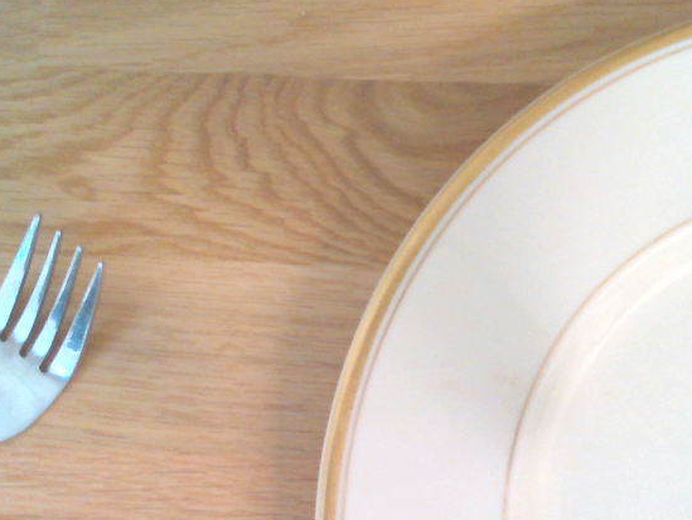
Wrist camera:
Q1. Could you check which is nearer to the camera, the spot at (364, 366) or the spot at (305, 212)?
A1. The spot at (364, 366) is nearer.

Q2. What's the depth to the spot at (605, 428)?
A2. Depth: 7.5 in.

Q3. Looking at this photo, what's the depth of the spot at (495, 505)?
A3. It's roughly 7.2 in from the lens.

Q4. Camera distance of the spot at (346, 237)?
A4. I'd say 8.1 in.

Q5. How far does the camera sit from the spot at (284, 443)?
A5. Roughly 8.0 in from the viewpoint.

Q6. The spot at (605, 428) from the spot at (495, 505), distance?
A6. Best guess: 1.3 in.

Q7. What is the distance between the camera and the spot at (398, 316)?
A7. Roughly 7.0 in from the viewpoint.

